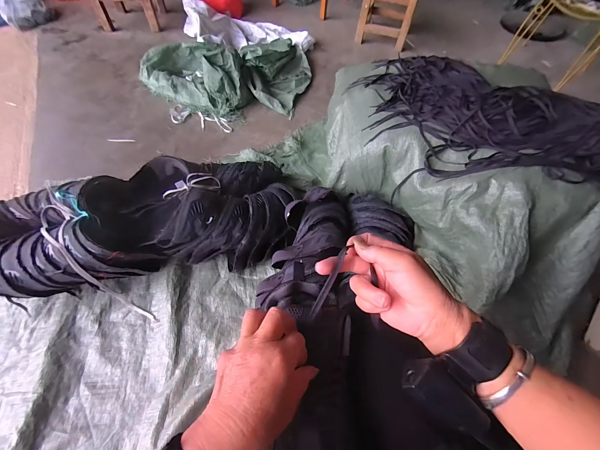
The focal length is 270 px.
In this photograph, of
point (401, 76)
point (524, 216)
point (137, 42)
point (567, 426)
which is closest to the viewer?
point (567, 426)

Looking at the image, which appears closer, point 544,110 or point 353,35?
point 544,110

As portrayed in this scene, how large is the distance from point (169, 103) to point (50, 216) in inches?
30.40

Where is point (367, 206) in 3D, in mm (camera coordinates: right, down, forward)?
(204, -55, 834)

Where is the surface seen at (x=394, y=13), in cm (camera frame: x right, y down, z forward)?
(60.2, -134.7, 175.0)

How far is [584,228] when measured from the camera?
2.115 ft

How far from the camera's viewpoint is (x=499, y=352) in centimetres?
23.5

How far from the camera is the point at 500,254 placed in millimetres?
602

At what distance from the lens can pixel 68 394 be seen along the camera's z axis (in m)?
0.652

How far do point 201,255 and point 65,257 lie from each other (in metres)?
0.301

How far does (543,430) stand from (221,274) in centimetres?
74.3

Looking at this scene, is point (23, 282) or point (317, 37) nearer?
point (23, 282)

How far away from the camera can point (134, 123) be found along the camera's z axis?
1185 mm

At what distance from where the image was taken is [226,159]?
1.091 metres

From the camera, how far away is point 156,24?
1628 mm

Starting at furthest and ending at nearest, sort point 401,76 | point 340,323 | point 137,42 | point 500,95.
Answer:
point 137,42
point 401,76
point 500,95
point 340,323

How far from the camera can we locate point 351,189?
2.967ft

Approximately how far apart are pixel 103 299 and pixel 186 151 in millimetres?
620

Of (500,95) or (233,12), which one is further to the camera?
(233,12)

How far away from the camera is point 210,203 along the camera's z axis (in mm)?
689

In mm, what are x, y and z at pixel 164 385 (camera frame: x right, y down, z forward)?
(-332, 391, 669)

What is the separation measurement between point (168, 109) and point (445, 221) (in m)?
1.224

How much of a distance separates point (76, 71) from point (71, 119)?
525 millimetres
